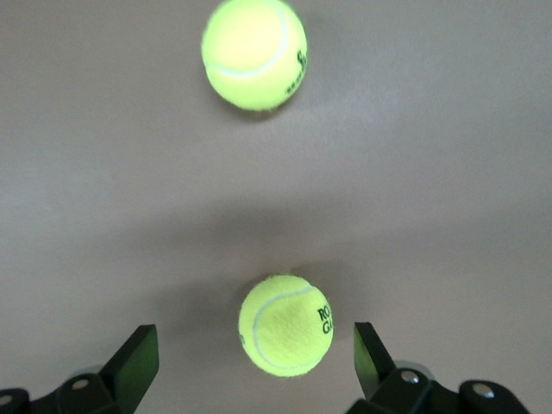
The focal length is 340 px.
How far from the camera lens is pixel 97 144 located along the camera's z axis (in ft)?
0.84

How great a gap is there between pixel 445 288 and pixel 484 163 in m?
0.10

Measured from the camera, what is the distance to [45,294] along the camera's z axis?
275 millimetres

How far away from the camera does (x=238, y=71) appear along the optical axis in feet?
0.63

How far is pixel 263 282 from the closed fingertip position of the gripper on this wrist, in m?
0.08

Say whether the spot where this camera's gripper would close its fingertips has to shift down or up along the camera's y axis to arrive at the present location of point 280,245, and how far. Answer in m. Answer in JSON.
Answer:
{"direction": "up", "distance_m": 0.031}

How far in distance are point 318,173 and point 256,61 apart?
9.5cm

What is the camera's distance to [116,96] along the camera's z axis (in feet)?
0.82

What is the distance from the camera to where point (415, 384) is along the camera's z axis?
100 mm

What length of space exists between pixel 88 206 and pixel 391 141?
24.0 centimetres

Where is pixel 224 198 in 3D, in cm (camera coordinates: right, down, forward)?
(-4.1, -0.7, 25.8)

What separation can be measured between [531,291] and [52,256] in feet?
1.26

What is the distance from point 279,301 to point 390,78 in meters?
0.18

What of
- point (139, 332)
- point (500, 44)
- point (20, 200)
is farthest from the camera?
point (20, 200)

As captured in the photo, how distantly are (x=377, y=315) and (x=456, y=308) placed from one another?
2.46 inches

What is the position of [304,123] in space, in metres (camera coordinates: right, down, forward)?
(0.020, -0.063, 0.248)

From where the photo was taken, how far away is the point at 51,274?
27.2 centimetres

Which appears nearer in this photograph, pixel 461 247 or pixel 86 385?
pixel 86 385

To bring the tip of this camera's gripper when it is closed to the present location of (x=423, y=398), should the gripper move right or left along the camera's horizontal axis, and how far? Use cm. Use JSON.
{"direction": "right", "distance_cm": 5.3}

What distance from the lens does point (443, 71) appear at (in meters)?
0.24

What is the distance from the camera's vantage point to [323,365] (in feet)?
0.89

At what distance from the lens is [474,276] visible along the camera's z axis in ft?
0.84

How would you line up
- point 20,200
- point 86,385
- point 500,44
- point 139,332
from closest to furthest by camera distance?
point 86,385 → point 139,332 → point 500,44 → point 20,200

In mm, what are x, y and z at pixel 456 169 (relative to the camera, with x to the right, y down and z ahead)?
(133, -29, 247)

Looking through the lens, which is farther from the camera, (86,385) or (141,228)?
(141,228)

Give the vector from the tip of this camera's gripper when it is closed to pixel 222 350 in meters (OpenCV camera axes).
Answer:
(-0.035, 0.058, 0.111)

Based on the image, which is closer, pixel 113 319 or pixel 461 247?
pixel 461 247
